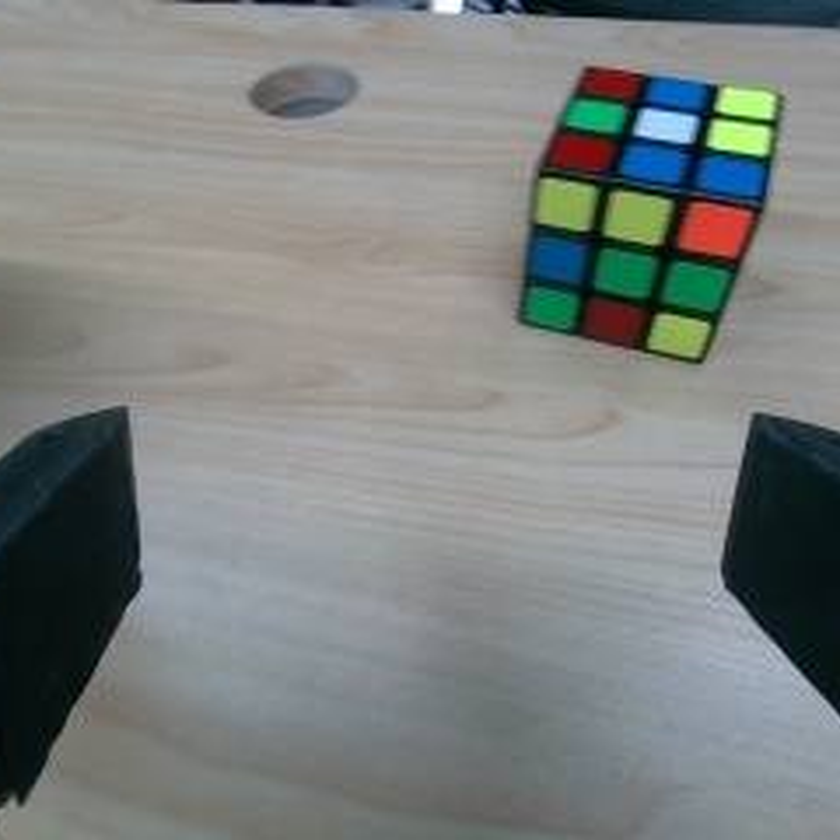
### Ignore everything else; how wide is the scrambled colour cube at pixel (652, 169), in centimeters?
5.3

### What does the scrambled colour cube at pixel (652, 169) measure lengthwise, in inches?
3.0

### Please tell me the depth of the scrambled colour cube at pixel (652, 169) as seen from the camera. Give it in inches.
7.5

